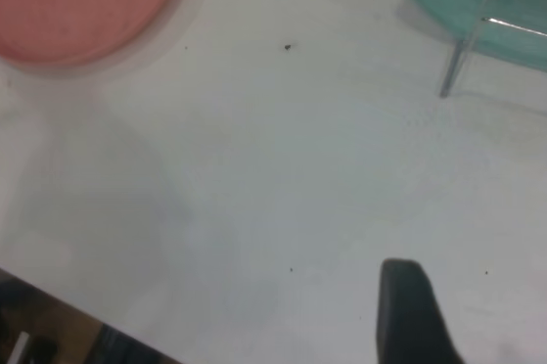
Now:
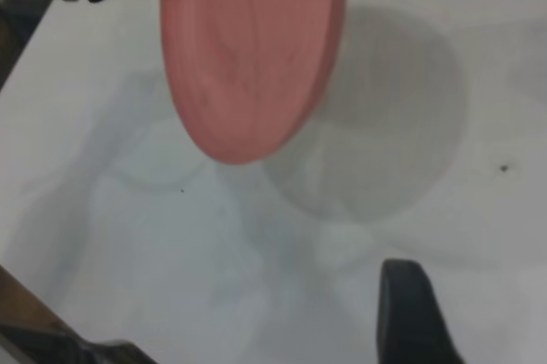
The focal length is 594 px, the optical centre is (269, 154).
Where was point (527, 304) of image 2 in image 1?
[299, 155]
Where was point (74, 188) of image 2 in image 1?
out of view
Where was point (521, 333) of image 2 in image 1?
[292, 177]
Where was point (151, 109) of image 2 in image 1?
out of view
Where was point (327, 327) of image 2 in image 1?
[125, 184]
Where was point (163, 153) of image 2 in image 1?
out of view
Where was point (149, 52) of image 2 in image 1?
out of view
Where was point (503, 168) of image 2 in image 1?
[286, 47]
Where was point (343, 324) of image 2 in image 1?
[141, 180]
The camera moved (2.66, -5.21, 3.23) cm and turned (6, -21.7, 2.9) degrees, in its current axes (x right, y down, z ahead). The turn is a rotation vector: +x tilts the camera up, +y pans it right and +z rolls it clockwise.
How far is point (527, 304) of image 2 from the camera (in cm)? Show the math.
Match in image 1: (299, 155)
Lens distortion: small
Without the rotation = (299, 155) rotated by (-6, 21.7, -2.9) degrees = (544, 214)
Disparity in y = 214 − 304 = -90 px
Pixels from centre = 214 − 154 = 60 px
Depth = (focal length × move down − pixels from centre × move ahead) / disparity = (594 × (-5.21) − 60 × 3.23) / (-90) = (-3094.74 − 193.8) / (-90) = -3288.54 / (-90) = 36.5 cm
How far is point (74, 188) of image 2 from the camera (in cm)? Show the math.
Match in image 1: out of view, so can't triangulate
Depth by eye ≈ 67.6 cm
